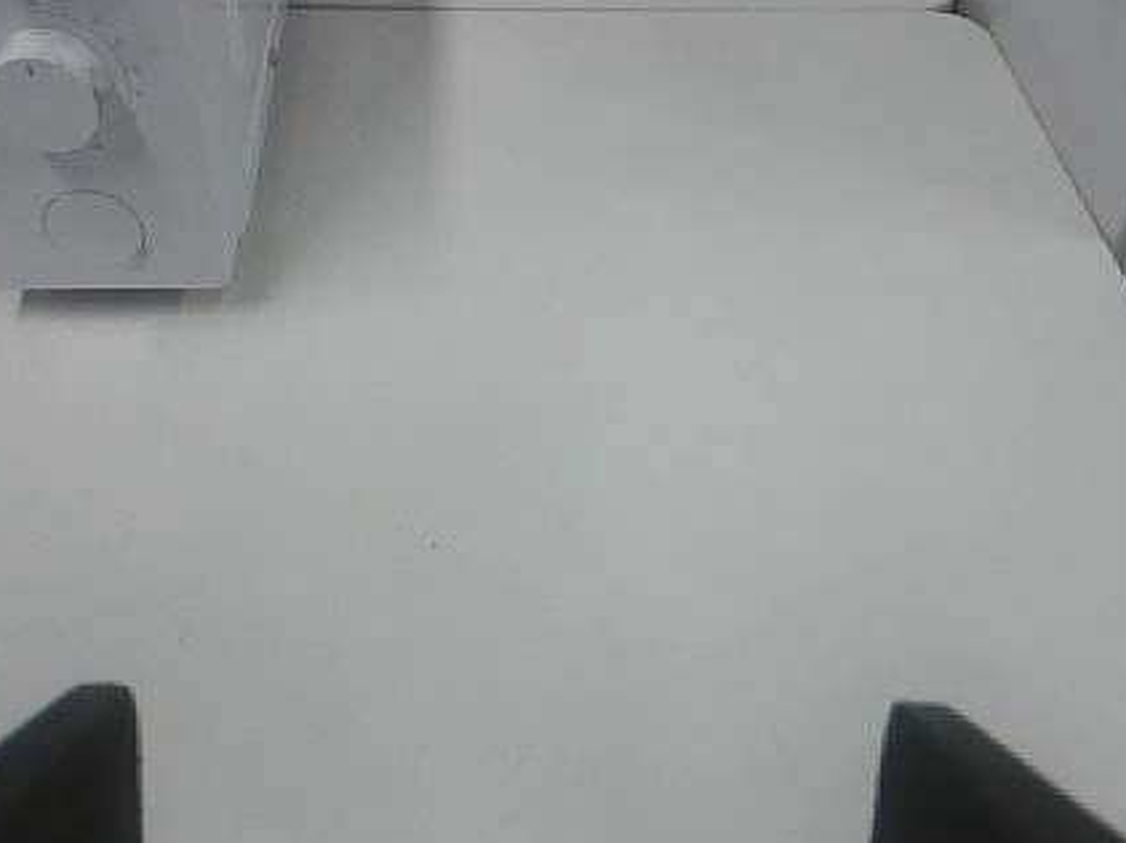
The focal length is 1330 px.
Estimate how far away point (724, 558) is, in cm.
43.3
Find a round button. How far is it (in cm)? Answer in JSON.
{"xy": [97, 228], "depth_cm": 48.6}
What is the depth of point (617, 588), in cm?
42.5
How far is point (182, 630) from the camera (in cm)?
41.4
